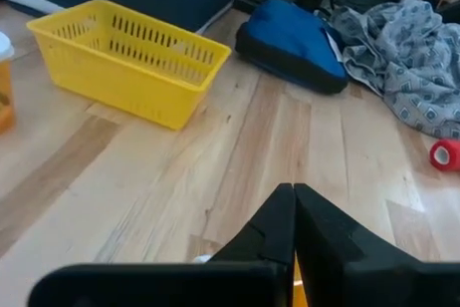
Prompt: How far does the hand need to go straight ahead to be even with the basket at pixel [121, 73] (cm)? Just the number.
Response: 18.4

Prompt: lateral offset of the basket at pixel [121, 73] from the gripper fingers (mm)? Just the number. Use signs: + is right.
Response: -137

